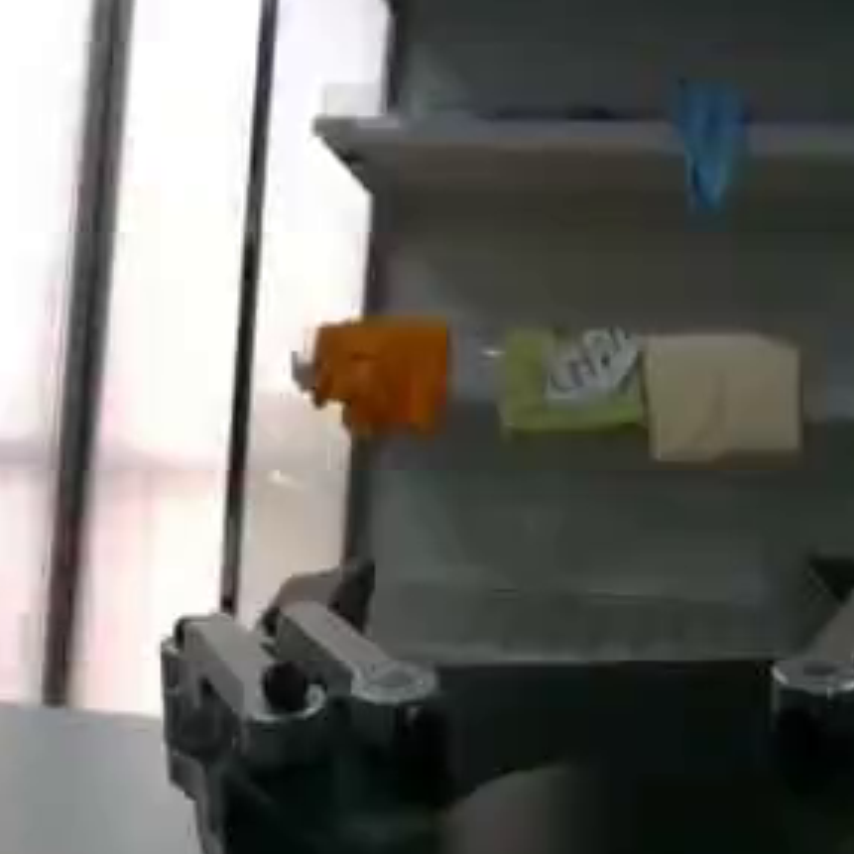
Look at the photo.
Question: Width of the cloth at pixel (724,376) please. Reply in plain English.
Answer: It measures about 19 cm.

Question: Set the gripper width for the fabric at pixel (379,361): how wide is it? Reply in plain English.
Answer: That'd be about 18 cm.

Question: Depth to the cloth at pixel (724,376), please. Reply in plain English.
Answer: That's 125 cm.

